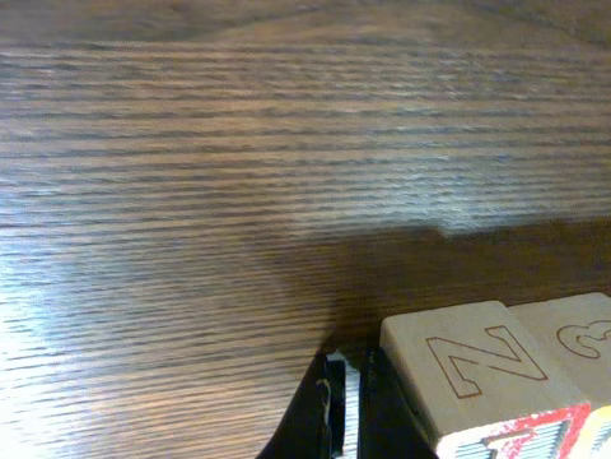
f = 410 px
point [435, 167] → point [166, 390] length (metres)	0.073
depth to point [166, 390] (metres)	0.091
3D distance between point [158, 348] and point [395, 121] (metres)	0.064
